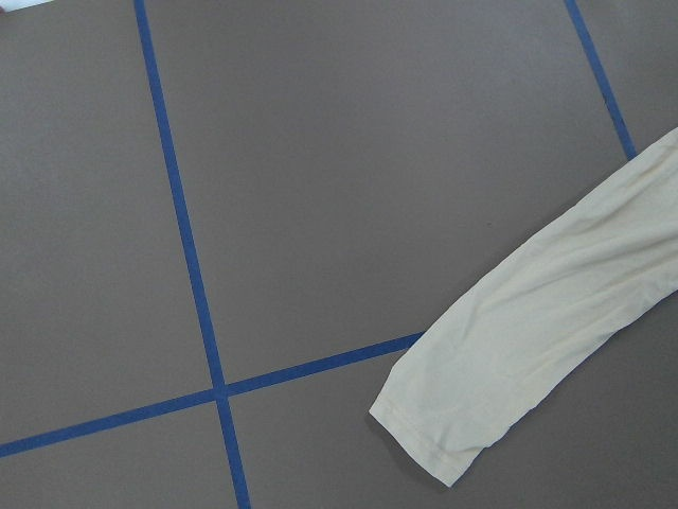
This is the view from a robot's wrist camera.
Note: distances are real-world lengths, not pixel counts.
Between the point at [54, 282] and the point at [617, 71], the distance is 53.9 cm.
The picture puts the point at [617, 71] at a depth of 45.5 cm.
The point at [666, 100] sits 44.9 cm from the camera.
